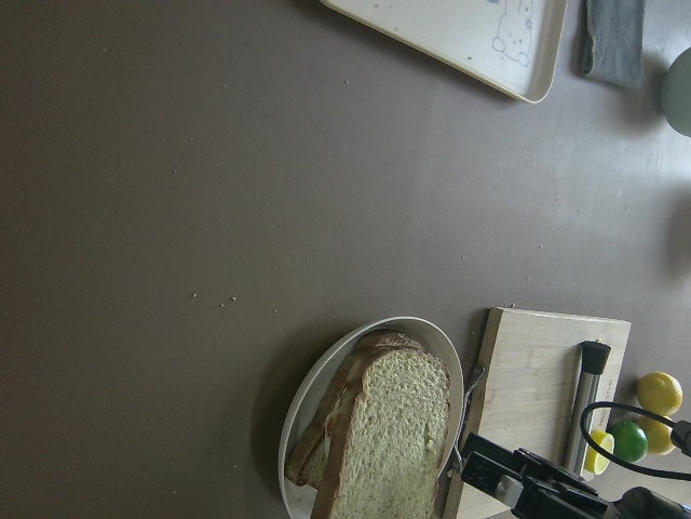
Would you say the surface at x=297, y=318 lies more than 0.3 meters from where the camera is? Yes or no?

yes

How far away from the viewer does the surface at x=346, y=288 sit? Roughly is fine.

approximately 0.40 meters

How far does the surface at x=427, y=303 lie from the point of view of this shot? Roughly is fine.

approximately 0.47 meters

